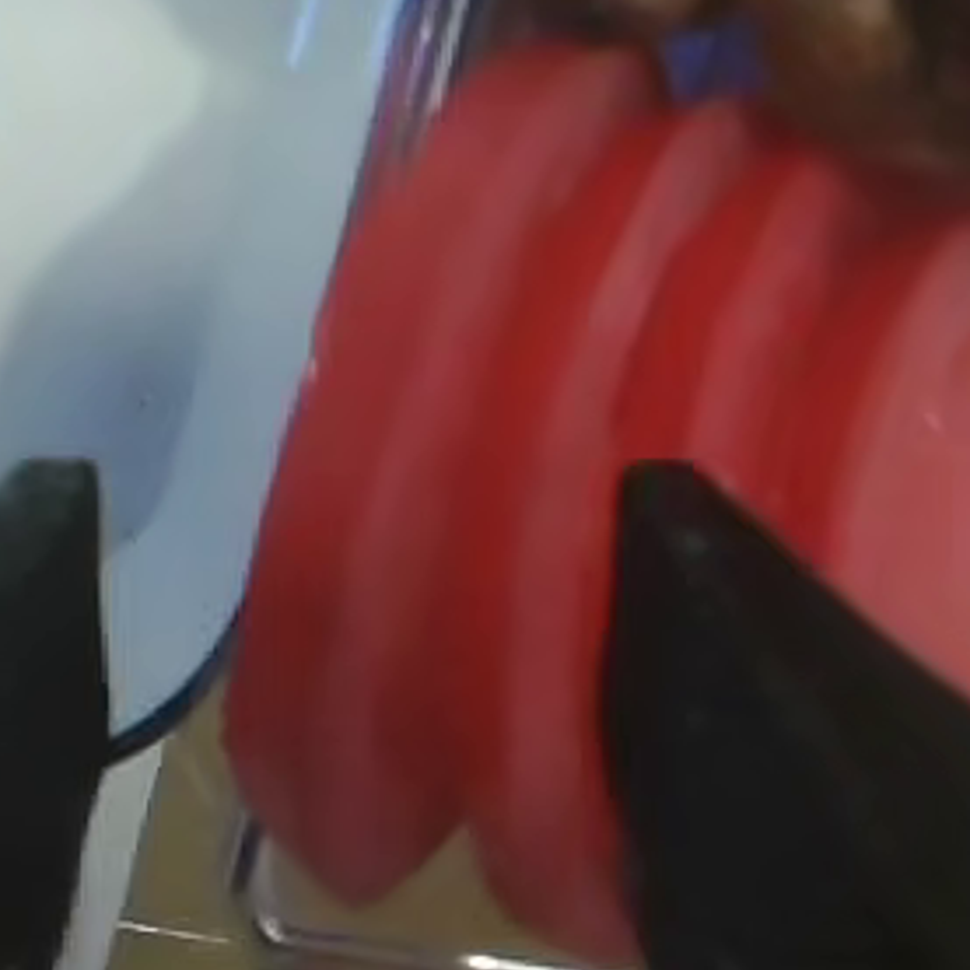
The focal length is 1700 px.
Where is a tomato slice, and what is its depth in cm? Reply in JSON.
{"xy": [344, 765], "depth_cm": 13.0}
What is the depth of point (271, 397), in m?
0.191
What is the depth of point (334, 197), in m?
0.188
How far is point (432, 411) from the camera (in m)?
0.130
